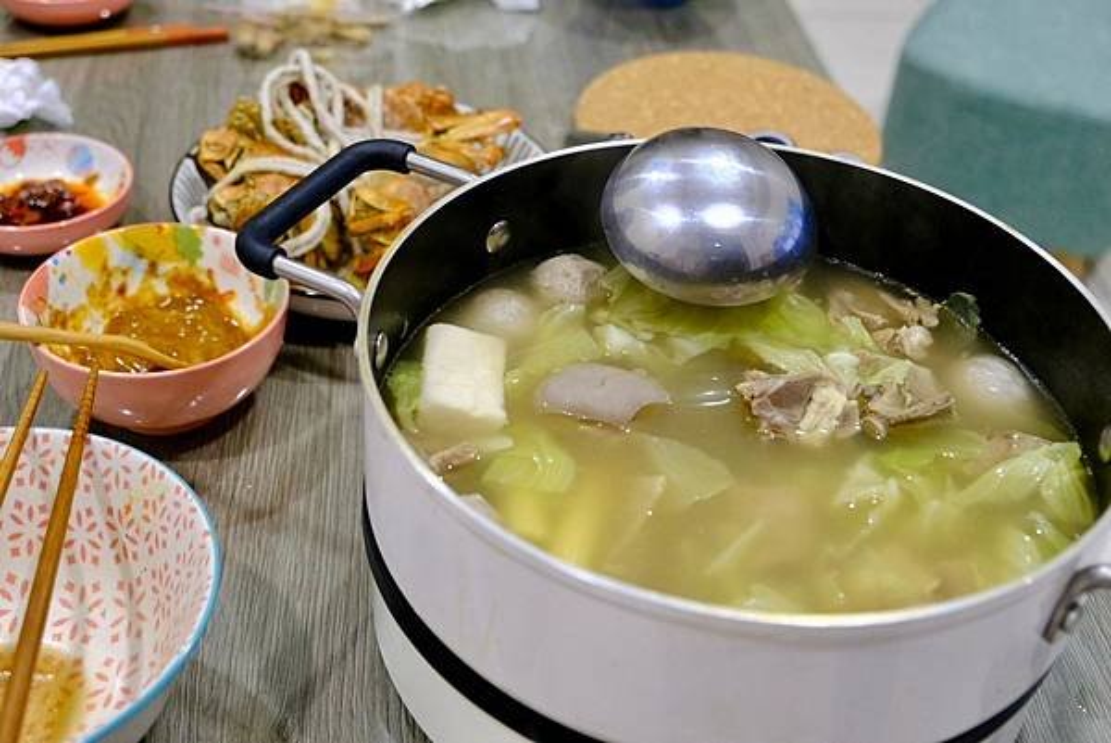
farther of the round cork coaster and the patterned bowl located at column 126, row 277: The round cork coaster.
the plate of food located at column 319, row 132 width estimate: 0.173 meters.
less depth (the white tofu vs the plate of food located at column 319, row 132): The white tofu.
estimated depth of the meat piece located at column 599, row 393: 0.634 meters.
